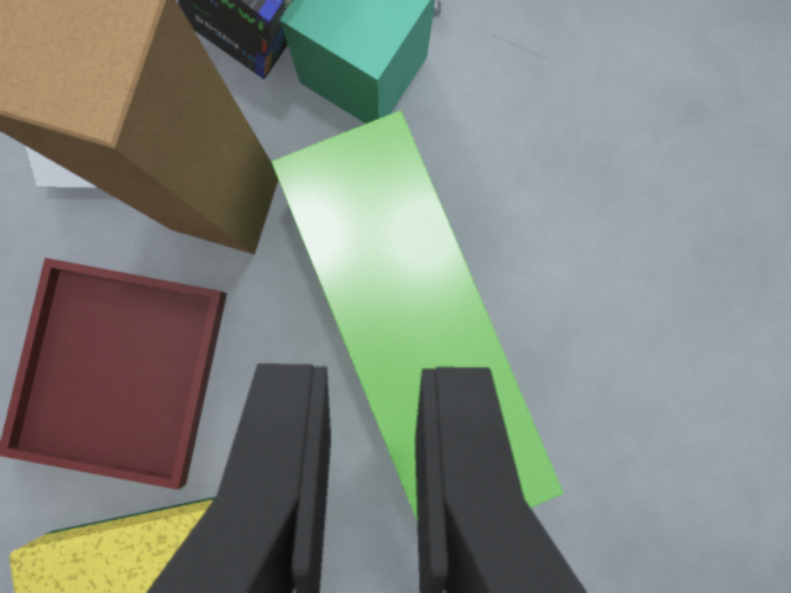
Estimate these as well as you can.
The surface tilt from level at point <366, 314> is 0 deg.
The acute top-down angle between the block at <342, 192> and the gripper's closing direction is 67 deg.
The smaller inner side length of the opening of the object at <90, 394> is 0.070 metres.
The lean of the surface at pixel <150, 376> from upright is 90 deg.
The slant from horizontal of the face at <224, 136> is 90 deg.
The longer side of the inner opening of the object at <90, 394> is 0.079 metres.
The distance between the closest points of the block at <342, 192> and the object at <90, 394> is 0.043 metres.
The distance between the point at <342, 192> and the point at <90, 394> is 0.147 metres.
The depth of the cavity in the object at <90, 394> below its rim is 0.008 metres.
